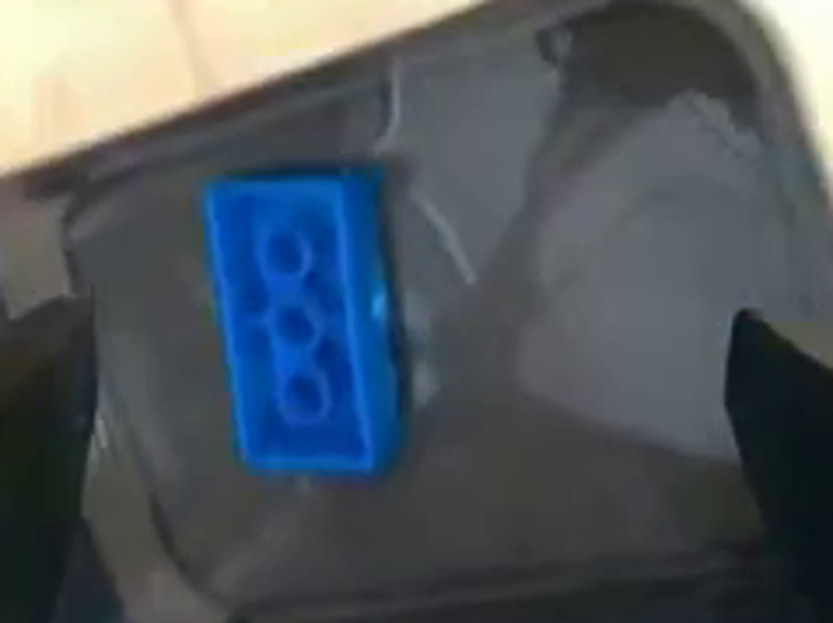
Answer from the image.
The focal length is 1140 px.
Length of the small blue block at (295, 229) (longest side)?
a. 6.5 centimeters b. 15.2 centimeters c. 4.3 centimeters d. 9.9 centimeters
a

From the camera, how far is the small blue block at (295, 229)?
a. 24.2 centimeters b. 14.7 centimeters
a

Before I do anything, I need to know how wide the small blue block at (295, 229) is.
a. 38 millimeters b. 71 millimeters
a

